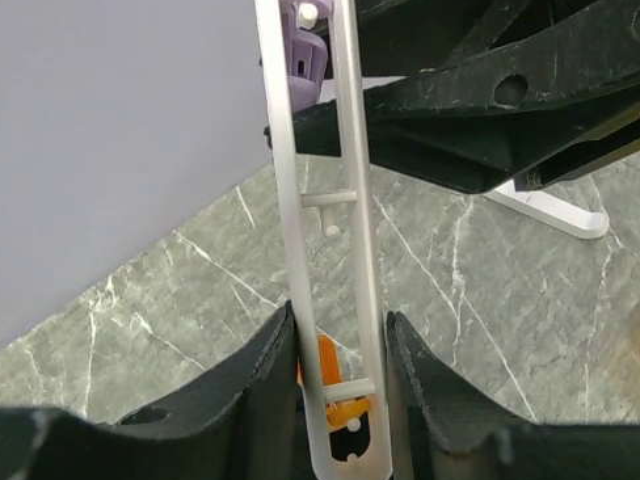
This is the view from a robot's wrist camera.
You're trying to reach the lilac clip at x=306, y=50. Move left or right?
left
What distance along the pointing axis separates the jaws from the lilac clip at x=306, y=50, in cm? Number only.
4.5
